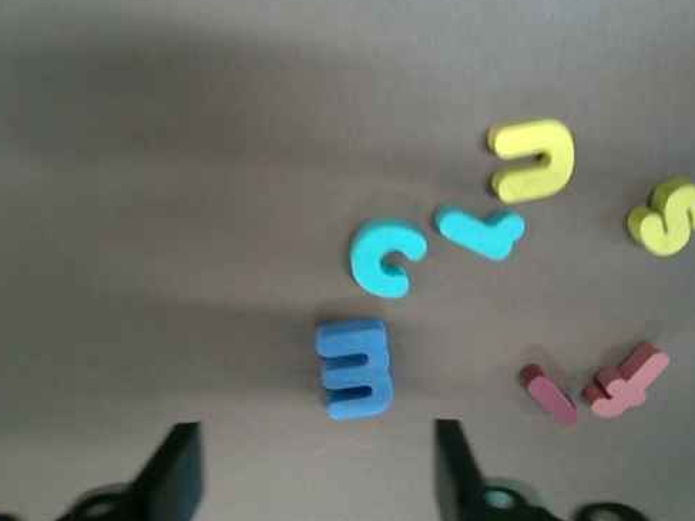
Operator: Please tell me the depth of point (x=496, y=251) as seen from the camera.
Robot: about 178 millimeters
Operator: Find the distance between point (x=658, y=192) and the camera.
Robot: about 179 millimeters
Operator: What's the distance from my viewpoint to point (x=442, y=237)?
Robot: about 182 millimeters
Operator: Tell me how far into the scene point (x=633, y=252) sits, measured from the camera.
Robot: about 190 millimeters
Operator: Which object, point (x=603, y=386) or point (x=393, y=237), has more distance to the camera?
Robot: point (x=603, y=386)
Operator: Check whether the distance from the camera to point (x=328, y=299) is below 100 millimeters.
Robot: no
